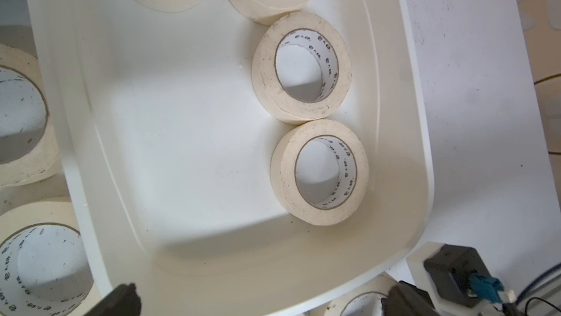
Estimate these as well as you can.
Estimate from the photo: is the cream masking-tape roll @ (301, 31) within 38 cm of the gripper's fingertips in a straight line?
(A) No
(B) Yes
B
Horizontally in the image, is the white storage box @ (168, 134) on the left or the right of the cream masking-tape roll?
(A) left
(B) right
A
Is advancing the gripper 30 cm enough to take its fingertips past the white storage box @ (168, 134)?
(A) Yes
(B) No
A
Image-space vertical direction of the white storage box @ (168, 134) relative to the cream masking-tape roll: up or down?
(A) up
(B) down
B
